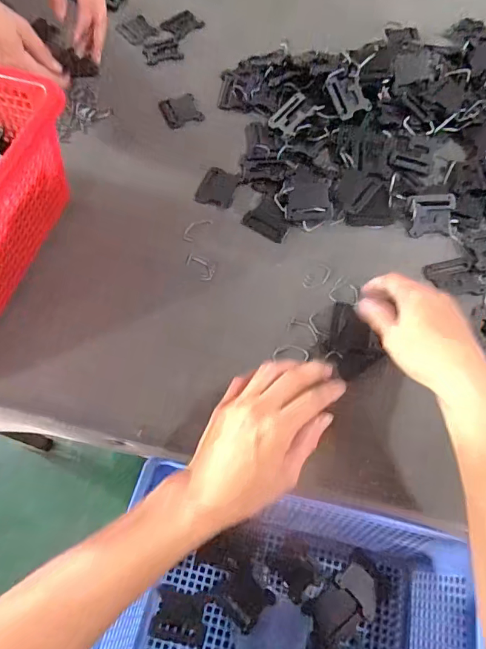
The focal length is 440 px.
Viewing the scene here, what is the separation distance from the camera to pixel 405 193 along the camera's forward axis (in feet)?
1.588

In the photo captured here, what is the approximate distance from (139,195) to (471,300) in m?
0.369

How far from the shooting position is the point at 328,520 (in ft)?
1.504

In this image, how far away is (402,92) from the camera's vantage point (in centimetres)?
53.0

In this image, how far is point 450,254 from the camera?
457 millimetres

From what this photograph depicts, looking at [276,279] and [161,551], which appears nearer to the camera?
[161,551]

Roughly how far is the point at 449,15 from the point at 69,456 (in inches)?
43.29

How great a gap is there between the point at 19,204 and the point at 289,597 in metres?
0.453

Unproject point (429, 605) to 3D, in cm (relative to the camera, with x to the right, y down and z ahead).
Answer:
(17.5, 26.2, 41.1)

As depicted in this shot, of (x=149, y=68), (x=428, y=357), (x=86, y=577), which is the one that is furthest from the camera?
(x=149, y=68)

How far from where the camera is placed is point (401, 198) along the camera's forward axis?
1.583 ft

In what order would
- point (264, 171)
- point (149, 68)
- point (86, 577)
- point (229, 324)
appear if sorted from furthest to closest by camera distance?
1. point (149, 68)
2. point (264, 171)
3. point (229, 324)
4. point (86, 577)

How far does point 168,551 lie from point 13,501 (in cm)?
94.5

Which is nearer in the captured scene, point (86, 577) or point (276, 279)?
point (86, 577)

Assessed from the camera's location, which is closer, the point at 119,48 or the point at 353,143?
the point at 353,143

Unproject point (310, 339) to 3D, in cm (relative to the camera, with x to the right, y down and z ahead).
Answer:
(6.5, 1.5, 42.0)

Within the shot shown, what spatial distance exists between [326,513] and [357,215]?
318mm

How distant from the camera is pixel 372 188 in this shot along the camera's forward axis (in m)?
0.479

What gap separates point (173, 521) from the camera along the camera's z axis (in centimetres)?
29.4

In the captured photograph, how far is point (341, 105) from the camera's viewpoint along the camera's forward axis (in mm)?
522

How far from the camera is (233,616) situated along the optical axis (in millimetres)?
430

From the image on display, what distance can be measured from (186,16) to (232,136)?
0.251m

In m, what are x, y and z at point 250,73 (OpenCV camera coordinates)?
(0.010, -0.328, 0.575)
